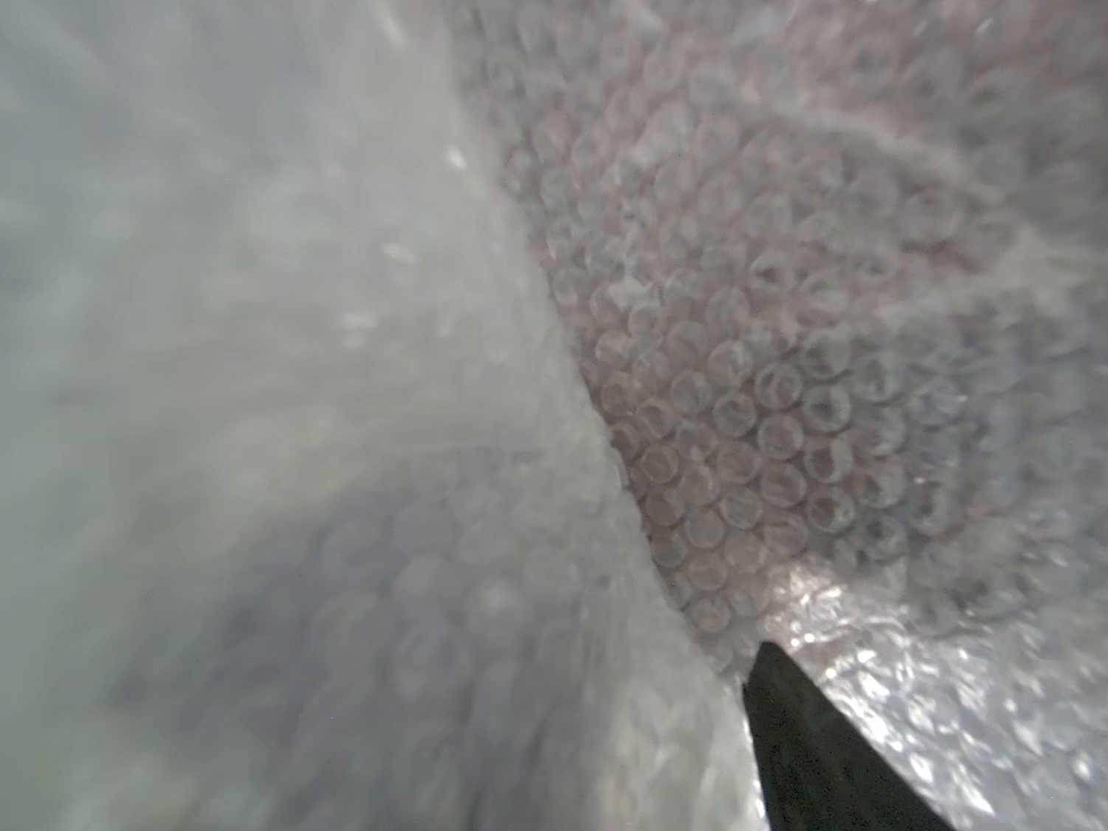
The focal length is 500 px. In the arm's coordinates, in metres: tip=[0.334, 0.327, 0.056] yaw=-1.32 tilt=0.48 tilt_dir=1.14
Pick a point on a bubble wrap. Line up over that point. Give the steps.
Bubble wrap: at (635, 99)
Where the gripper would land: (627, 564)
Offset right in the picture: about 0.001 m
Offset up in the picture: about 0.104 m
Picture right, in the arm's axes = (cos(yaw), sin(yaw)) = (cos(-1.32), sin(-1.32)) = (0.248, -0.969)
Picture up, in the arm's axes = (-sin(yaw), cos(yaw)) = (0.969, 0.248)
Move = offset right * picture right + offset up * picture up = 0.001 * (0.248, -0.969) + 0.104 * (0.969, 0.248) = (0.101, 0.025) m
New position = tip + move = (0.334, 0.327) + (0.101, 0.025) = (0.435, 0.352) m
Distance to move = sqrt(0.101^2 + 0.025^2) = 0.104 m
Lined up before the move (within 0.02 m)? 0.104 >= 0.02, so no
